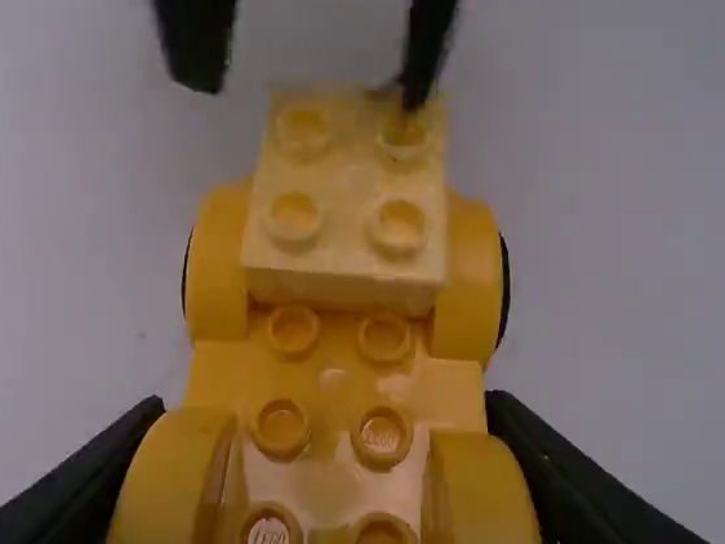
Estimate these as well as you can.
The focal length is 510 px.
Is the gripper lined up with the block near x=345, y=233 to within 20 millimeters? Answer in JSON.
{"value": false}
